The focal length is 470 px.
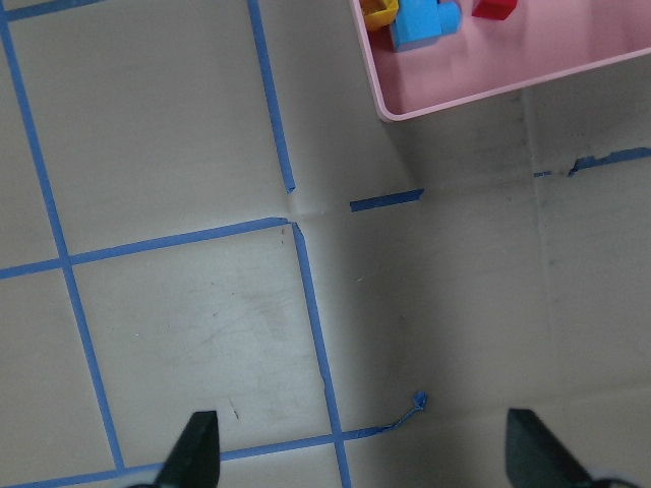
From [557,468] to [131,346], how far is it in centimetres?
46.4

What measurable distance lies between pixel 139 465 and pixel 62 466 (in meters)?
0.086

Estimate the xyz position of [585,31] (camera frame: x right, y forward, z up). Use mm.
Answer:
(240, 438, 201)

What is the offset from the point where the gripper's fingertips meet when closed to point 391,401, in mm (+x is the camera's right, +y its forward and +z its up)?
(54, 337, -106)

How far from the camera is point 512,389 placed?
1.616ft

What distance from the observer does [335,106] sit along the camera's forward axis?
455 millimetres

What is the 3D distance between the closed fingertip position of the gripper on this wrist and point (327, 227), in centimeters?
32.1

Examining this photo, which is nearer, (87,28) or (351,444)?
(87,28)

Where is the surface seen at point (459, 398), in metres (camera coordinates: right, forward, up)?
(0.137, 0.495, -0.160)

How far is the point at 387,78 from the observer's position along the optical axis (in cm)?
44.7

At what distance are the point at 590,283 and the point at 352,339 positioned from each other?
247 millimetres

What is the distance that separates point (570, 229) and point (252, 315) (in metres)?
0.330

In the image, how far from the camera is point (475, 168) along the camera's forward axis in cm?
46.1

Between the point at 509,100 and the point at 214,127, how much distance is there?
0.285 metres

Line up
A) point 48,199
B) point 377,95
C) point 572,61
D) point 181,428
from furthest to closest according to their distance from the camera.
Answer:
point 181,428 → point 48,199 → point 572,61 → point 377,95

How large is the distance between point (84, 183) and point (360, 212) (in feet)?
0.906

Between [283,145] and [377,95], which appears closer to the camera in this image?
[377,95]

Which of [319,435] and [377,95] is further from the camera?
[319,435]

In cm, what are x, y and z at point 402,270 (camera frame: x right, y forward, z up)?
(7.5, 47.7, -2.5)

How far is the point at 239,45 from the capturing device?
1.469ft

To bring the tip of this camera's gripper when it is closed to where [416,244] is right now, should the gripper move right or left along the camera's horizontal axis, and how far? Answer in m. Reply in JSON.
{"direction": "right", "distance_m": 0.076}

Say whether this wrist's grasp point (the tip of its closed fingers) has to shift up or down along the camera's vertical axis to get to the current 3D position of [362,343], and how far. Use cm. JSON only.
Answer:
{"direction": "down", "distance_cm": 4.3}

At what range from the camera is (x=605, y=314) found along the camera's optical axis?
479 millimetres

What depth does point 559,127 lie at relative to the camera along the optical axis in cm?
45.4

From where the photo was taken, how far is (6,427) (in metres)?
0.508

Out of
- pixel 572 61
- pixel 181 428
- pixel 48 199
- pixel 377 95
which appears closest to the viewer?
pixel 377 95

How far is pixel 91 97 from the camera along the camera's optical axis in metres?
0.457
